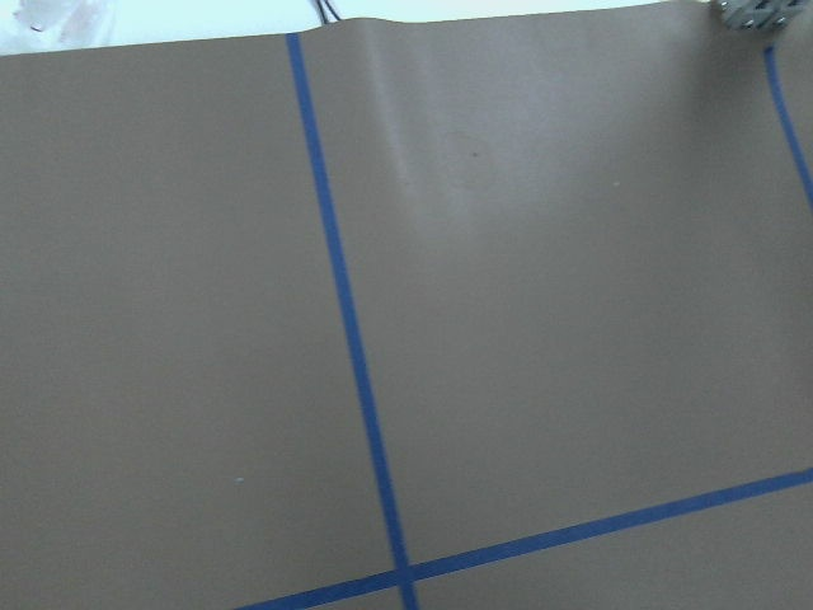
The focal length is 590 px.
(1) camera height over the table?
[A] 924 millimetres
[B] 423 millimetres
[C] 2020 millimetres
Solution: B
